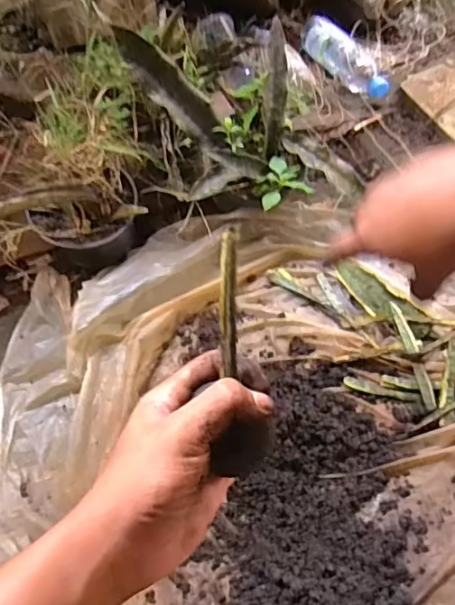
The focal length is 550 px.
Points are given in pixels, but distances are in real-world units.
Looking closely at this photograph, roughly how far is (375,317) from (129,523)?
546mm

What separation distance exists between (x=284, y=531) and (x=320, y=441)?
4.30 inches

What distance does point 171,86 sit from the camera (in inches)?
28.62

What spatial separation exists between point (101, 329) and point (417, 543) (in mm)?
474

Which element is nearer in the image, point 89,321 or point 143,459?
point 143,459

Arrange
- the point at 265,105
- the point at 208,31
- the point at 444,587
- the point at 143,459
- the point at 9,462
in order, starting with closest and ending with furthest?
the point at 143,459 < the point at 444,587 < the point at 9,462 < the point at 265,105 < the point at 208,31

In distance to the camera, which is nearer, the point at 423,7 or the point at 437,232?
the point at 437,232

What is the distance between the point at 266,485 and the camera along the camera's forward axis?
0.635 meters

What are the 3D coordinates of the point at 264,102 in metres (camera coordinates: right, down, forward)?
(0.053, -0.282, 0.774)

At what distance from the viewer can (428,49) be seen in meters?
1.107

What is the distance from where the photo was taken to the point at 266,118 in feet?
2.560

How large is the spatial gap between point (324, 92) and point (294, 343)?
1.811 ft

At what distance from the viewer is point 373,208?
14.29 inches

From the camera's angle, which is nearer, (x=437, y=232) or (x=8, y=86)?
(x=437, y=232)

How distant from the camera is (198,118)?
0.751 meters

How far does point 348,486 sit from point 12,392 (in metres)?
0.458

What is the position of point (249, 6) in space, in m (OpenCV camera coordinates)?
(0.051, -0.653, 1.220)

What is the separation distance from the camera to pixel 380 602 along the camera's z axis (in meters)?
0.553

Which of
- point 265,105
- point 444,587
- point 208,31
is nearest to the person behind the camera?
point 444,587

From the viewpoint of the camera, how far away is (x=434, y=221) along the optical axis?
31.3cm

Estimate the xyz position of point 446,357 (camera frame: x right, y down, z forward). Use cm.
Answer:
(27.7, 7.0, 67.5)

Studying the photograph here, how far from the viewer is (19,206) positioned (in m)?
0.711

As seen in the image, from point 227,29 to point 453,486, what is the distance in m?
0.923
